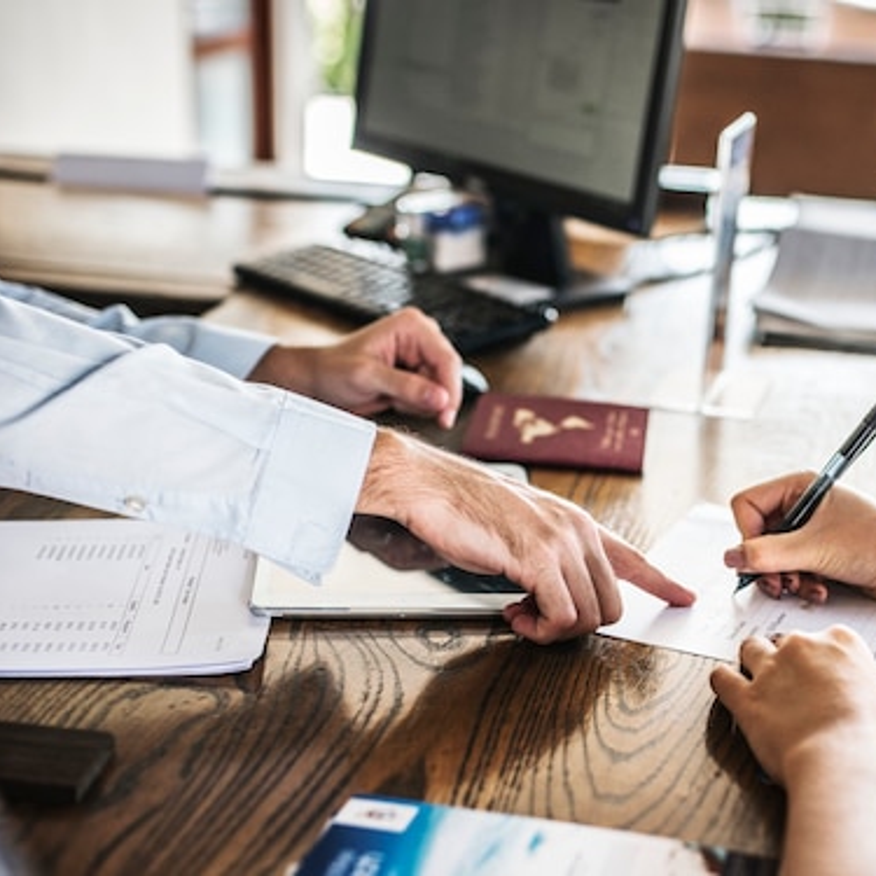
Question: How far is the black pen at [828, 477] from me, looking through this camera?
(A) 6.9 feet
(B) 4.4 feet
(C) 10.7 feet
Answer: B

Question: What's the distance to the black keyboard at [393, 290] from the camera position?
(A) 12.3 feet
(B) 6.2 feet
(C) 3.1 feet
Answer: B

